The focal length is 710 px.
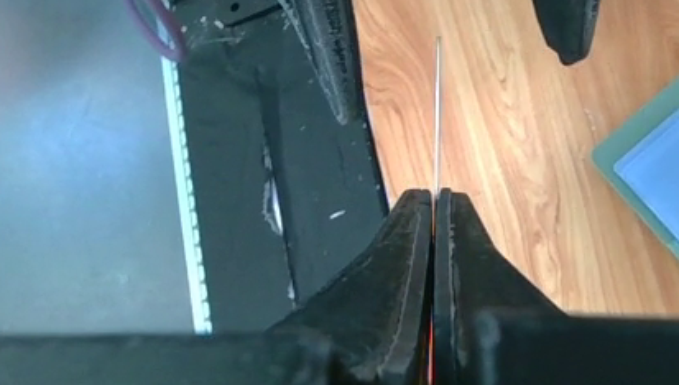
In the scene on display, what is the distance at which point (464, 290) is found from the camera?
9.0 cm

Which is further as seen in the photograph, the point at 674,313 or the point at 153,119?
the point at 153,119

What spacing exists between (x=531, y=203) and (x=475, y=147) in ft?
0.143

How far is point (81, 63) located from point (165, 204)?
5.21 inches

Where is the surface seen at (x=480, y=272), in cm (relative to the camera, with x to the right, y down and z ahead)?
(1.9, 1.1, 9.6)

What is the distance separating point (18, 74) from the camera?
534 mm

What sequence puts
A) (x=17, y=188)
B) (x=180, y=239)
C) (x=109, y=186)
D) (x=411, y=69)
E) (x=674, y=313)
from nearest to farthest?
1. (x=674, y=313)
2. (x=411, y=69)
3. (x=180, y=239)
4. (x=109, y=186)
5. (x=17, y=188)

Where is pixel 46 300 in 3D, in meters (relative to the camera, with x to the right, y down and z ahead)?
(-0.184, 0.067, 0.484)

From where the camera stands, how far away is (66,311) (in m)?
0.475

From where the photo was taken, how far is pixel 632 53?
34.6 centimetres

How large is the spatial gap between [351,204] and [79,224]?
0.629ft

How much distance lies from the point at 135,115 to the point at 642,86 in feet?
1.043

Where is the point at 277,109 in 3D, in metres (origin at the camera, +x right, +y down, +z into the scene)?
(-0.036, -0.051, 0.430)

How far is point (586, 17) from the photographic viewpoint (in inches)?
6.09

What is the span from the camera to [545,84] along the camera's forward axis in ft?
1.197

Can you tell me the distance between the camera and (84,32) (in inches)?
20.25

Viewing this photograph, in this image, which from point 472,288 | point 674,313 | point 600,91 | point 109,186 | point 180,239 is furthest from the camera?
point 109,186

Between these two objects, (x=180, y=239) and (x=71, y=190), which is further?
(x=71, y=190)

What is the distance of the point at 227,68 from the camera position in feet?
1.480

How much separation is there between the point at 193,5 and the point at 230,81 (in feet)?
0.217

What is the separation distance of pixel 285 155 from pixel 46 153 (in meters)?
0.187

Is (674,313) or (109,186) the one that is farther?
(109,186)

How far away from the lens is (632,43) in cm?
34.7
